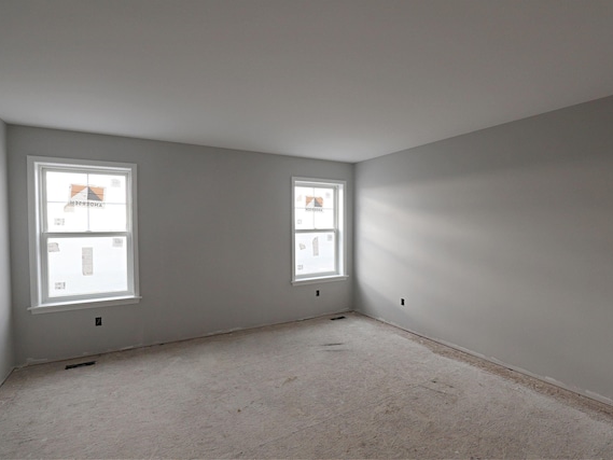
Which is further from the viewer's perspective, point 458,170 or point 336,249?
point 336,249

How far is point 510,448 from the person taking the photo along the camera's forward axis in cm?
217

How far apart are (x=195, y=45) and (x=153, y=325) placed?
132 inches

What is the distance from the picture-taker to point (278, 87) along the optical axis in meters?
2.52

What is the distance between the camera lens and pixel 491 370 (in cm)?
334

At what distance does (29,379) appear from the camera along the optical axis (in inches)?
127

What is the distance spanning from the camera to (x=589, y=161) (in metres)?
2.76

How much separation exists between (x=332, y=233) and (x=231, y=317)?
2099 mm

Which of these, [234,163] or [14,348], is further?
[234,163]

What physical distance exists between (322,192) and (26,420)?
4.28m

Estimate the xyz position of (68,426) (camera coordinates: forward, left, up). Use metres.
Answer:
(2.51, 1.75, -1.44)

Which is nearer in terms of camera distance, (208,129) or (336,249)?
(208,129)

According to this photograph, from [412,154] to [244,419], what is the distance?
366cm

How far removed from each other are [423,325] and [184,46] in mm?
4000

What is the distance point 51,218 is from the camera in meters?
3.71

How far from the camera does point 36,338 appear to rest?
3.58m

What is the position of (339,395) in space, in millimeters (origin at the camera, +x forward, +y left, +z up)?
(2867, -290, -1426)

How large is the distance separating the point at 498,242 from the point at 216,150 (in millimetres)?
3578

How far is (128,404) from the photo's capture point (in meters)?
2.78

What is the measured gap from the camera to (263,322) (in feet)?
15.9

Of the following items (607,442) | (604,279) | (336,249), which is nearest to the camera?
(607,442)

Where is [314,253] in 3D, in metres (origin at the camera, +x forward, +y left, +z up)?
(5.40, -0.13, -0.38)

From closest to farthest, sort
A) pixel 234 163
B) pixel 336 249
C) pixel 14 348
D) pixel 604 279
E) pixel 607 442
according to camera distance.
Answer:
pixel 607 442 < pixel 604 279 < pixel 14 348 < pixel 234 163 < pixel 336 249
